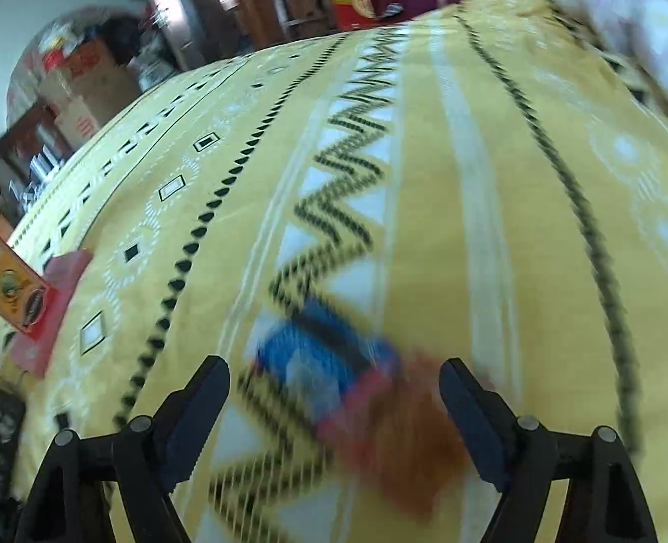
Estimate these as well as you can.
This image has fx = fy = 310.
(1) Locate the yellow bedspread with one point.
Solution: (510, 257)
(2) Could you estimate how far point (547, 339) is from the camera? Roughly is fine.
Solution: Point (547, 339) sits about 0.13 meters away.
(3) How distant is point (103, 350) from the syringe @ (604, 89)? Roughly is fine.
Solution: I can't find the syringe in this picture.
